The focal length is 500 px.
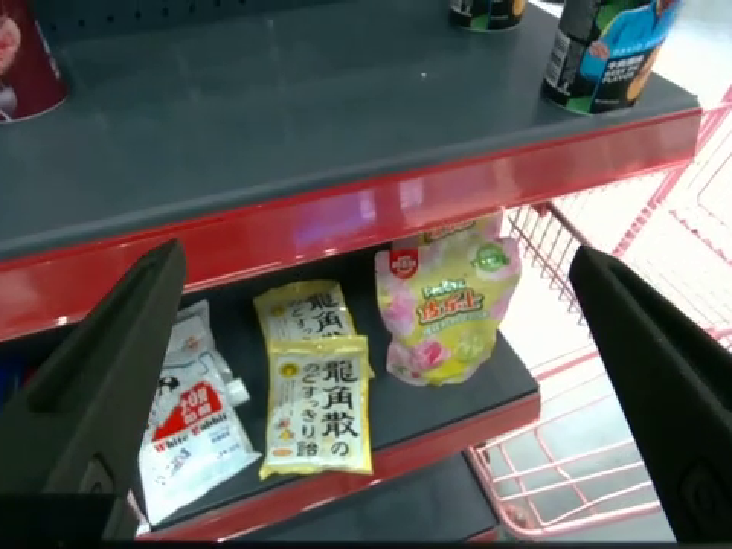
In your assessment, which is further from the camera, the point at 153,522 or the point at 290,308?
the point at 290,308

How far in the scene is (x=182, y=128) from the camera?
33.5cm

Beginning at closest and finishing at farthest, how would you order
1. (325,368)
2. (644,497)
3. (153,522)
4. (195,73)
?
(195,73) → (153,522) → (325,368) → (644,497)

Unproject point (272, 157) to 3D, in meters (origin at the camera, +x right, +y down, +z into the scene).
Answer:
(-0.059, -0.072, 0.308)

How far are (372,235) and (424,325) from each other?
310 mm

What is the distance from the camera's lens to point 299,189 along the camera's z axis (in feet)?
0.943

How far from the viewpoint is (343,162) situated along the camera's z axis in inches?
11.85

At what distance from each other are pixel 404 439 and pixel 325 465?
108mm

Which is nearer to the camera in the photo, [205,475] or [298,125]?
[298,125]

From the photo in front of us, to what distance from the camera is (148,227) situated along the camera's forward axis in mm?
267

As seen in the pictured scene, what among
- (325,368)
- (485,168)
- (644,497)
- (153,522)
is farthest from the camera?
(644,497)

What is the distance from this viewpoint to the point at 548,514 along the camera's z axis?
3.208 ft

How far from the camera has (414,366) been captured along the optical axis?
25.14 inches

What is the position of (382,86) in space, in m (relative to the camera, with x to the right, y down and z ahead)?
(0.011, -0.139, 0.374)

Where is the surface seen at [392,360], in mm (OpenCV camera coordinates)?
(33, 113, 655)

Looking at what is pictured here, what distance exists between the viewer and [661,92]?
35.9cm

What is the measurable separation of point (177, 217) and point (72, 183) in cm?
7.8

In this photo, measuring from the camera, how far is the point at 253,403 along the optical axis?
62.8 cm

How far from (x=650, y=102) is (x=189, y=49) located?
0.361 meters

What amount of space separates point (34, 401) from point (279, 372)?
577mm

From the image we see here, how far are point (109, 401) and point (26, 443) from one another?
0.015 metres

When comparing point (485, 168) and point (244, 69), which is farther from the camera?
point (244, 69)

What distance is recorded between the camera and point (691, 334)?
0.317 ft
